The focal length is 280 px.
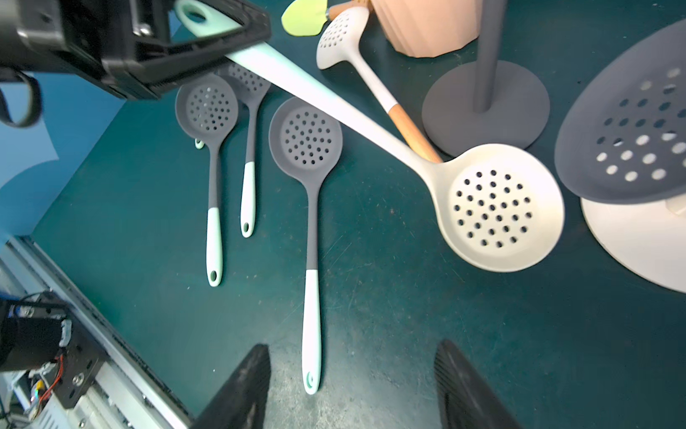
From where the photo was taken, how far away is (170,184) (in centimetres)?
47.9

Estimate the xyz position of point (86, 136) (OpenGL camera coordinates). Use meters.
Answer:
(-0.552, 0.158, -0.599)

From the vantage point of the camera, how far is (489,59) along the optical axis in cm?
27.1

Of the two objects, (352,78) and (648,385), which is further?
(352,78)

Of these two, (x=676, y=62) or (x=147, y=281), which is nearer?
(x=676, y=62)

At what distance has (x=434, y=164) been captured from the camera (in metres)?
0.271

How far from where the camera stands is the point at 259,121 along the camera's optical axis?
0.459 m

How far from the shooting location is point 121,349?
0.397 meters

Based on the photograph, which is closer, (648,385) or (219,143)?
(648,385)

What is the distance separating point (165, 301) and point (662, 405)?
1.699 ft

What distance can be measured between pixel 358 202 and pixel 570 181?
21.2 cm

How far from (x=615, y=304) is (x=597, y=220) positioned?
0.069 meters

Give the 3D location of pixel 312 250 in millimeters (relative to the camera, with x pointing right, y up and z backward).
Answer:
(-36, -38, -340)

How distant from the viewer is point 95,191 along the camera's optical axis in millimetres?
544

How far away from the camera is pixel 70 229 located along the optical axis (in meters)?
0.528

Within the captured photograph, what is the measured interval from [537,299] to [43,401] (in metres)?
0.619

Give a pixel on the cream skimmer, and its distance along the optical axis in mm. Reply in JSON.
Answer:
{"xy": [494, 207], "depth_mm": 260}

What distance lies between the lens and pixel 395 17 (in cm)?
35.3
